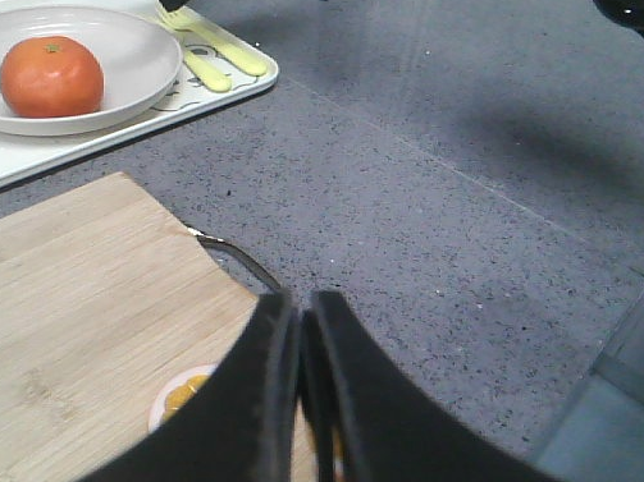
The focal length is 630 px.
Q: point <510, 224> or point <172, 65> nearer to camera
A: Point <510, 224>.
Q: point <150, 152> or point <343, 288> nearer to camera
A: Point <343, 288>.
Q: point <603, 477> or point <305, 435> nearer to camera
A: Point <305, 435>.
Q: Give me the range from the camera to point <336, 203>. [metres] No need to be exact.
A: 0.44 meters.
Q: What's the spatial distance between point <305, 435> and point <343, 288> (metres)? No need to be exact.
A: 0.13 meters.
